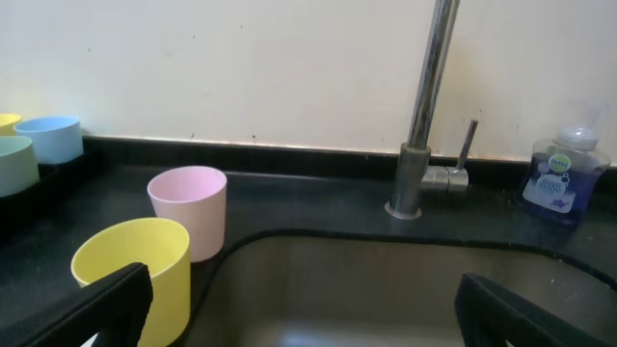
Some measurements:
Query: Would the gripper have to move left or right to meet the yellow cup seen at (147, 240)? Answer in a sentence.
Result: Compared with the jaws, the yellow cup seen at (147, 240) is off to the left.
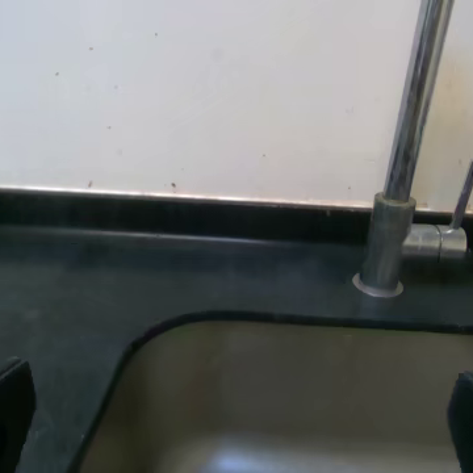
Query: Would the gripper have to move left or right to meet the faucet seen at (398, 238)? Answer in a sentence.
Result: Compared with the jaws, the faucet seen at (398, 238) is off to the right.
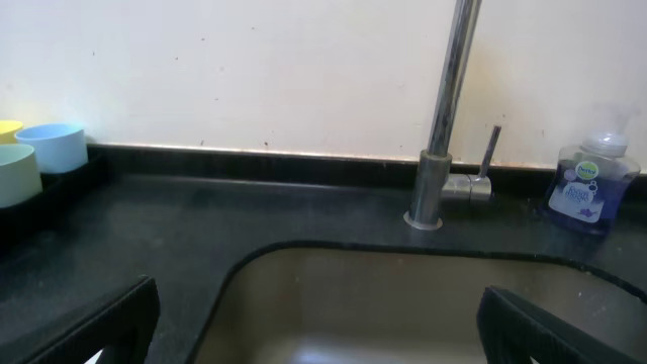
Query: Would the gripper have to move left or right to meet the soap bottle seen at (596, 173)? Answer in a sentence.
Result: Compared with the jaws, the soap bottle seen at (596, 173) is off to the right.
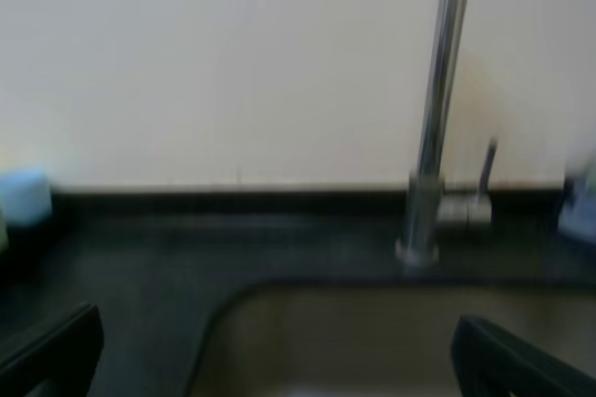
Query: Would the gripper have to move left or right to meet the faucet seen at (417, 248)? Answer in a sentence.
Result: Compared with the jaws, the faucet seen at (417, 248) is off to the right.
